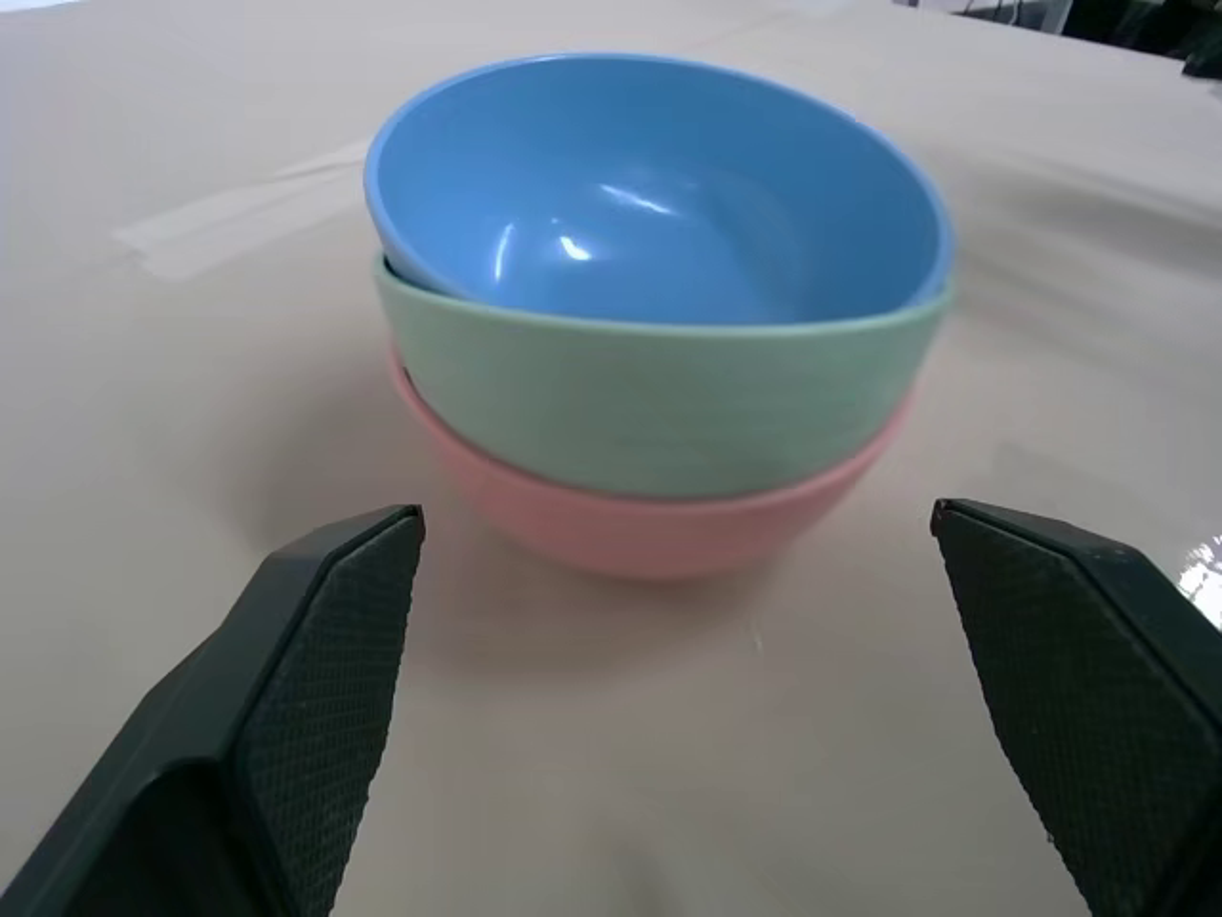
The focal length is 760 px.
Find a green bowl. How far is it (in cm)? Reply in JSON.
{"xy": [669, 411], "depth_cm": 12.9}
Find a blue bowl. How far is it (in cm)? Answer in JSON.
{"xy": [663, 237], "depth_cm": 23.1}
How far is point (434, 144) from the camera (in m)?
0.191
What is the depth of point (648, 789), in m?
0.159
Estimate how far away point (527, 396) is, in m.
0.133
